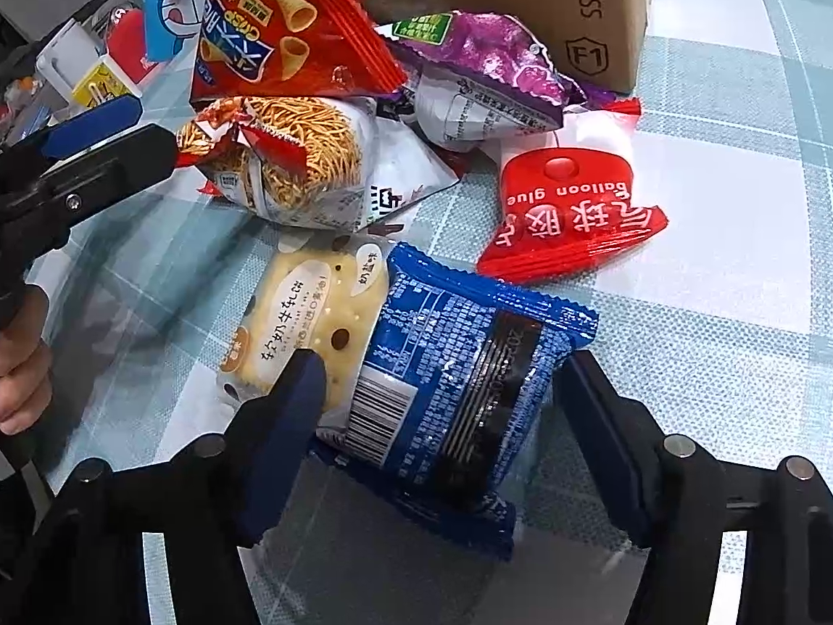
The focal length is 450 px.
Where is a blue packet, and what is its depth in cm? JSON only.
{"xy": [462, 356], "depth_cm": 11.0}
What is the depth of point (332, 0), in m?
0.113
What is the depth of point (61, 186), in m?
0.097
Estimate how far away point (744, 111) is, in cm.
15.3
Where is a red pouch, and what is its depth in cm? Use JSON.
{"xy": [285, 25], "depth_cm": 12.0}
